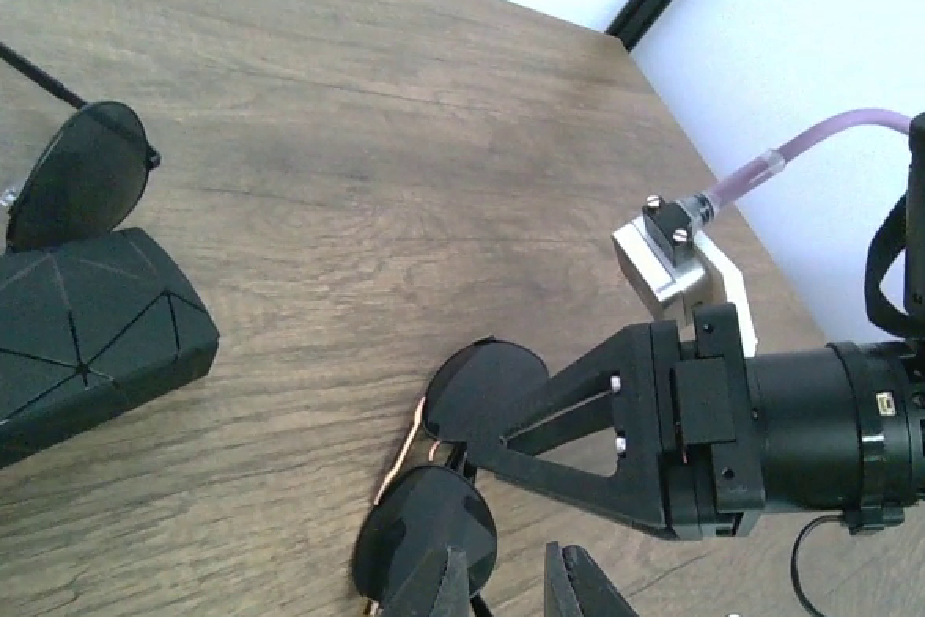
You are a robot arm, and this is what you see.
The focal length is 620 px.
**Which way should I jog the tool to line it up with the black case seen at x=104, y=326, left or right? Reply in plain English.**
To grasp the black case seen at x=104, y=326, the jaws have to slide left.

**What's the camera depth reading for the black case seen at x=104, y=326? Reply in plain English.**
The scene depth at the black case seen at x=104, y=326 is 19.2 cm.

